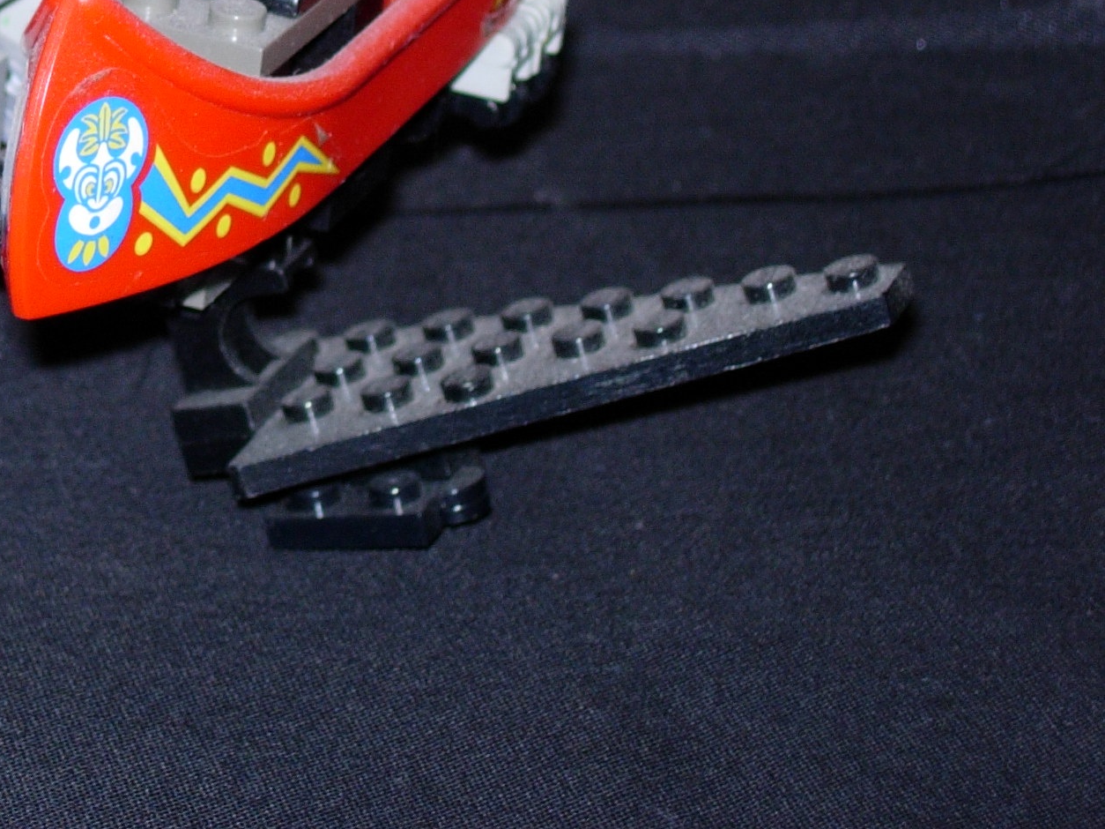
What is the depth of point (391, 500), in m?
0.555
